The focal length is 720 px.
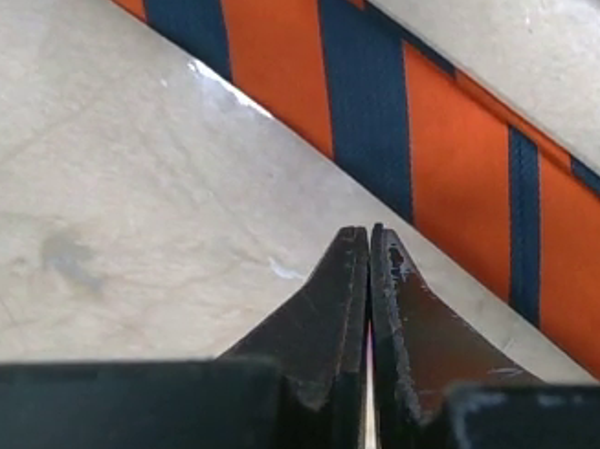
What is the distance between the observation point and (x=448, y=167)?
0.560ft

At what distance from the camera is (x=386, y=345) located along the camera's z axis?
0.291 feet

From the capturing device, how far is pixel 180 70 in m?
0.191

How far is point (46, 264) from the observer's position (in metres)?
0.217

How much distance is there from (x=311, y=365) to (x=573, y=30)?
0.398 feet

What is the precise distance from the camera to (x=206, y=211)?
20.1 centimetres

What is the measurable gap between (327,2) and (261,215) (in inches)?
2.36

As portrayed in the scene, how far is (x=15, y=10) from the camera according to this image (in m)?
0.197

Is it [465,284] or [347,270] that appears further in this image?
[465,284]

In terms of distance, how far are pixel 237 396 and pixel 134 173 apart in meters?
0.174

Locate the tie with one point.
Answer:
(323, 55)

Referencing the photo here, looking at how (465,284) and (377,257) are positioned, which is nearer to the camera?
(377,257)

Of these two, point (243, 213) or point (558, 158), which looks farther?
point (243, 213)

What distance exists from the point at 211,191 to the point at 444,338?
118mm

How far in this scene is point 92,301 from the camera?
0.217 metres

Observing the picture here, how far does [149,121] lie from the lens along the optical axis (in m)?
0.197

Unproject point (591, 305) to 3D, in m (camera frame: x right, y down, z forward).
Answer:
(0.072, 0.020, 0.173)

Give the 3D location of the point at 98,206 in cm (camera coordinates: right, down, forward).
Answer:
(-5.6, -0.6, 20.8)
